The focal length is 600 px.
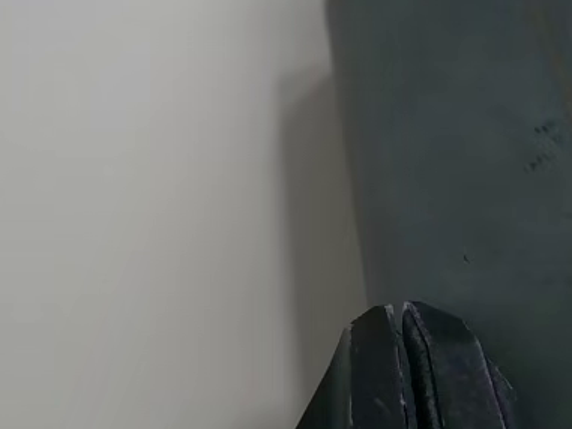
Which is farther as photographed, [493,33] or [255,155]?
[255,155]

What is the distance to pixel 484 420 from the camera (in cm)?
6.2

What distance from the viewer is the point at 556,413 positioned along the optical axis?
7.6 centimetres

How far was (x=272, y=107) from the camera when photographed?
156 millimetres

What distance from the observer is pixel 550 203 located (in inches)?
3.67

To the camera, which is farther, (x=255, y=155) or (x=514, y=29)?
(x=255, y=155)

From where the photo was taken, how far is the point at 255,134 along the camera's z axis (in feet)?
0.500

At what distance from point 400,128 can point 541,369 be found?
0.183ft

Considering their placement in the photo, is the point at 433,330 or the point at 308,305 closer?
the point at 433,330

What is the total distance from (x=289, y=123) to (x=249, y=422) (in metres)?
0.074

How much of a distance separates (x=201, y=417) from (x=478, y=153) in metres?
0.074

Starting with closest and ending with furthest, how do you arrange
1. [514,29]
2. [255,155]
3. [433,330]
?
[433,330], [514,29], [255,155]

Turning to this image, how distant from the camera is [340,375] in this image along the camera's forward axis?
71 mm

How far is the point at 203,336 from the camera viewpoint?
0.128 m

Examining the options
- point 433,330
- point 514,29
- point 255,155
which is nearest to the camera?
point 433,330

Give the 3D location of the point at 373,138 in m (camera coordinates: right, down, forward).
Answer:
(0.018, -0.015, 0.123)

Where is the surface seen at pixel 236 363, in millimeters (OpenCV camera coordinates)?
(-10, 31, 123)

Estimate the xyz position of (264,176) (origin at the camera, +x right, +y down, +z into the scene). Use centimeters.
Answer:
(-0.5, -0.9, 14.6)

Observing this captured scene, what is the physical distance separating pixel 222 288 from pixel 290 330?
0.060 feet

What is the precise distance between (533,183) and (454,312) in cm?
2.5

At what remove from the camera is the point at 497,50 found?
0.110 m

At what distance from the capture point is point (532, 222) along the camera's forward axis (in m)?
0.093
